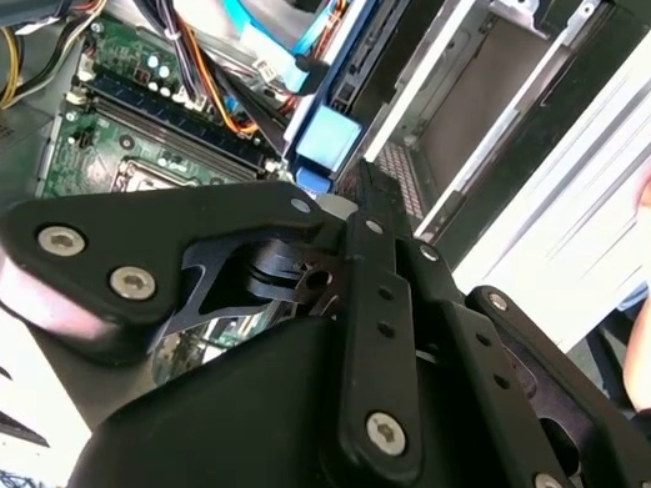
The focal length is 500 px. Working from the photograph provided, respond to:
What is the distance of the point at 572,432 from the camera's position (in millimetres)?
98

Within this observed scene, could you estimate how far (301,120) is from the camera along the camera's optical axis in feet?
0.778

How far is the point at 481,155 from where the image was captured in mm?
222

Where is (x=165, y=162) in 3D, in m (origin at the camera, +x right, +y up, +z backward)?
(-0.126, 0.064, -0.390)

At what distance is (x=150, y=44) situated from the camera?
1.140 feet

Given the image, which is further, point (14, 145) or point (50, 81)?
point (50, 81)

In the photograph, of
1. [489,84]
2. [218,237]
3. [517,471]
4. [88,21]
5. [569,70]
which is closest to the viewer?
[517,471]

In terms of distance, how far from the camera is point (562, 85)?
19.8 cm

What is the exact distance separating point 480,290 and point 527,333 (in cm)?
1.5

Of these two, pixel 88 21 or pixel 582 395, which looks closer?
pixel 582 395

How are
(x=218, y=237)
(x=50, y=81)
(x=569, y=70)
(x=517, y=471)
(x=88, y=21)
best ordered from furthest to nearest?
(x=50, y=81), (x=88, y=21), (x=569, y=70), (x=218, y=237), (x=517, y=471)

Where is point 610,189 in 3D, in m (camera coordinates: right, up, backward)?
(0.244, 0.047, -0.415)

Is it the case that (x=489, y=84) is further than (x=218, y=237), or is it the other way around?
(x=489, y=84)

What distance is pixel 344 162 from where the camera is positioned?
0.794 ft

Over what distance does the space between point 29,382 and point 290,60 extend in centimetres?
13.5

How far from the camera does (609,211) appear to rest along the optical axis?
42.6 centimetres

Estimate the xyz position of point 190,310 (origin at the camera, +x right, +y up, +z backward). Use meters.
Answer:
(-0.027, -0.013, -0.099)

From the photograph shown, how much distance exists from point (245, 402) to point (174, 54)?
0.337 metres

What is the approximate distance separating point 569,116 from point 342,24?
10.6 centimetres

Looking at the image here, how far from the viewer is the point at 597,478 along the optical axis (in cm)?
8.8

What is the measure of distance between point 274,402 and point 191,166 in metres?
0.349

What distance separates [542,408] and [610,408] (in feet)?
0.042

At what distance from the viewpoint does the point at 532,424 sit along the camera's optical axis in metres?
0.078
